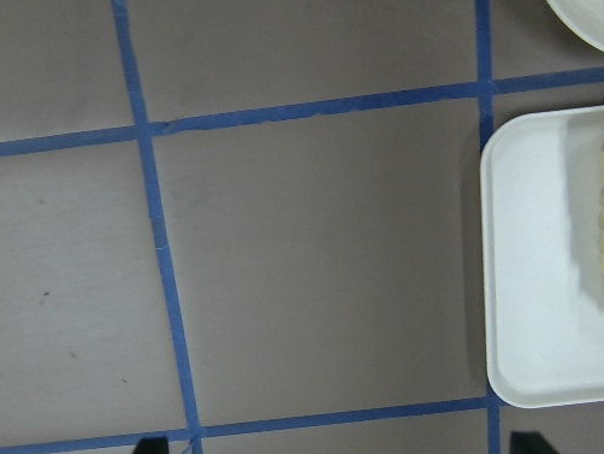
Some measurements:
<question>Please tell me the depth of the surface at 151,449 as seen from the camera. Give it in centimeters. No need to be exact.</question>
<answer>Approx. 14 cm.</answer>
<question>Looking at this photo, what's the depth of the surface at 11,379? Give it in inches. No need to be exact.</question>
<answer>Approx. 17 in.</answer>
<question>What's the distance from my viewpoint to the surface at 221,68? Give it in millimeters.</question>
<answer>Approx. 384 mm.</answer>
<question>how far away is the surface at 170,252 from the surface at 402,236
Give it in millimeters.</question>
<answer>Approx. 171 mm.</answer>
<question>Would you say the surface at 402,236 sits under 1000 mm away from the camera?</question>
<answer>Yep.</answer>
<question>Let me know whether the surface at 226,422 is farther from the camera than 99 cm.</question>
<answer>Nope.</answer>
